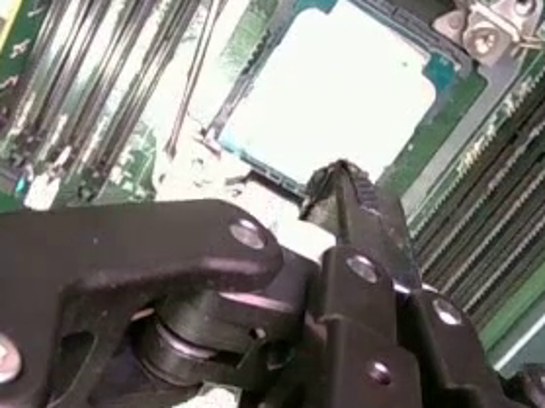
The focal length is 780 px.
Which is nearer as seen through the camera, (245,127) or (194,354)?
(194,354)

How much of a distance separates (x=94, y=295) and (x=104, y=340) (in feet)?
0.041

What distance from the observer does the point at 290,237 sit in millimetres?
139

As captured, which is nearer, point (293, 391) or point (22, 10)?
point (293, 391)

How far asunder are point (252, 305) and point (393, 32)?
114 mm

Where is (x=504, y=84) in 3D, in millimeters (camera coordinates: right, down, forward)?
(64, -32, 214)

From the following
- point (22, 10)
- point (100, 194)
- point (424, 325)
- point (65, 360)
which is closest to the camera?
point (65, 360)

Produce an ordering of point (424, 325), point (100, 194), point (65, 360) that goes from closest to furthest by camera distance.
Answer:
point (65, 360), point (424, 325), point (100, 194)

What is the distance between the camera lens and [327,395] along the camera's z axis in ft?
0.282

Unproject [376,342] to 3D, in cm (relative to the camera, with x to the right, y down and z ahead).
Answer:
(1.4, 1.8, 10.1)

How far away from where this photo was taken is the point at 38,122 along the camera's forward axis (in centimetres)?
22.2

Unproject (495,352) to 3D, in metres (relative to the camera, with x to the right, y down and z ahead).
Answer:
(0.074, 0.049, 0.252)

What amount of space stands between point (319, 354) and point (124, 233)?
3.0cm

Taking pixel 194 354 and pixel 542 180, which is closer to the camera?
pixel 194 354

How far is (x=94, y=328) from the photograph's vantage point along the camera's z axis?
0.097 m

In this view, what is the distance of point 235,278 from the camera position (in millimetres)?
110

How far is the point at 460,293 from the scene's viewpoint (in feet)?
0.798

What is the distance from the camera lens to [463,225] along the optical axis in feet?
0.767

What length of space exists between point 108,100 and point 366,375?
14.9 centimetres

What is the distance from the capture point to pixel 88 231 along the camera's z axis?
99mm

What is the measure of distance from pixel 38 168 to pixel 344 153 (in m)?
0.087

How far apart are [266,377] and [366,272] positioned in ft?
0.078

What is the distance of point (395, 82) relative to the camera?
8.20 inches
